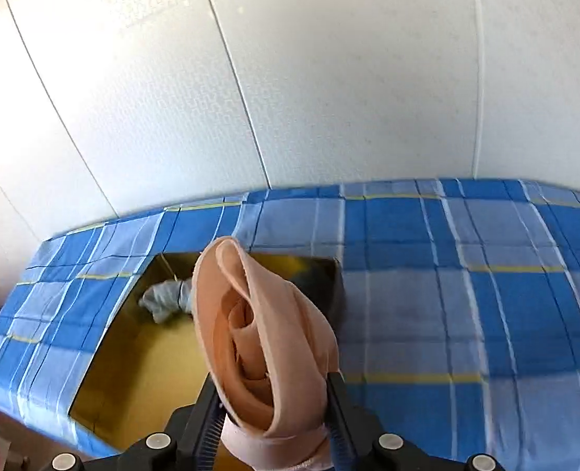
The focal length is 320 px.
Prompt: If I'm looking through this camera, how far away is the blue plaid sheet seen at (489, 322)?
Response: 30.6 cm

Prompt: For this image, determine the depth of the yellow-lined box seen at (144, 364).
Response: 38.3 cm

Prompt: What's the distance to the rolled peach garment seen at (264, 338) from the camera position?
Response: 9.5 cm

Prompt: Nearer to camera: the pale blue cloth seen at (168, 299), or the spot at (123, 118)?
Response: the pale blue cloth seen at (168, 299)

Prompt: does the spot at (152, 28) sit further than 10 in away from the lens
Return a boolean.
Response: true

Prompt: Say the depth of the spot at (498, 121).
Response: 44.0 cm

